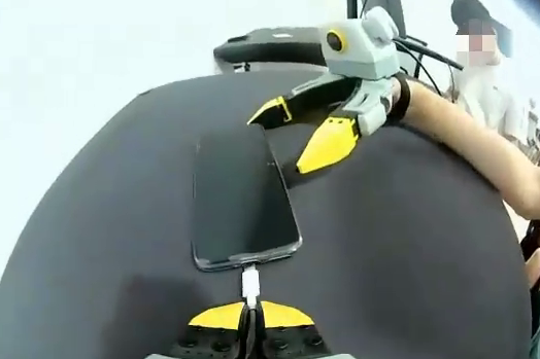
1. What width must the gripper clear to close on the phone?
about 77 millimetres
